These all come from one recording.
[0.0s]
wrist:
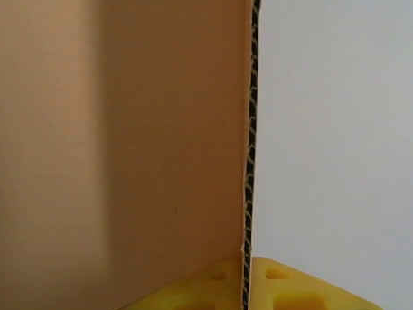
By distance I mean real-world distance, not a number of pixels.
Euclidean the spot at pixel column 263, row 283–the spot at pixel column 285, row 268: 0.009 m
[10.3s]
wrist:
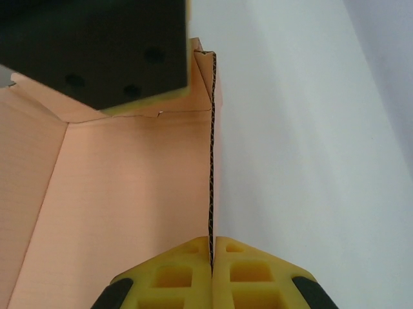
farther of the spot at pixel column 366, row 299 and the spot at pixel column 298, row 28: the spot at pixel column 298, row 28
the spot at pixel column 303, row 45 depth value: 0.336 m
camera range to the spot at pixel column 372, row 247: 0.300 m
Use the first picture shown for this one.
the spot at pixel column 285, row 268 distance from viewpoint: 0.083 m
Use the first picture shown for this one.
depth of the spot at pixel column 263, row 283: 0.076 m
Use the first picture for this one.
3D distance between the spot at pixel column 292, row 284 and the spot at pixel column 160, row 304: 0.028 m
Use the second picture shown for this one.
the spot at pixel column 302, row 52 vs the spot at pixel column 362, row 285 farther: the spot at pixel column 302, row 52
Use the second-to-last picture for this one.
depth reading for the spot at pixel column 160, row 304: 0.071 m
